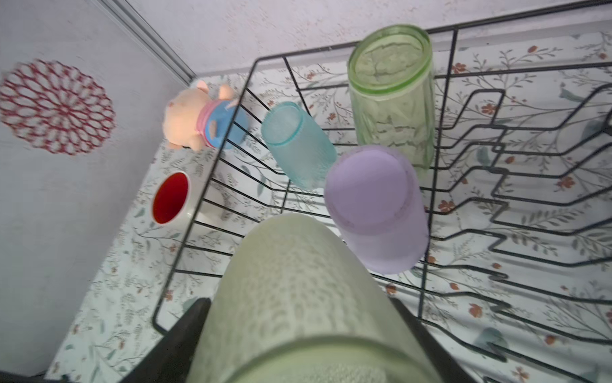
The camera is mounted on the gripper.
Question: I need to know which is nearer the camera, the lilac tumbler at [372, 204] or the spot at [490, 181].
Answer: the lilac tumbler at [372, 204]

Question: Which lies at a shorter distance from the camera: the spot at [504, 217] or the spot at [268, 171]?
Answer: the spot at [504, 217]

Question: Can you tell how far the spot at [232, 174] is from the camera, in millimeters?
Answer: 422 millimetres

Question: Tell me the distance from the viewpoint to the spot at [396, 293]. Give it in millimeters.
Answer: 260 millimetres

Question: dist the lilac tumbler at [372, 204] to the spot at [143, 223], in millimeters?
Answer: 511 millimetres

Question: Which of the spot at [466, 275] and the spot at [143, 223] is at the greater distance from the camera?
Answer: the spot at [143, 223]

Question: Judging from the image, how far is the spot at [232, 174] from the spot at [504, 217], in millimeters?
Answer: 396 millimetres

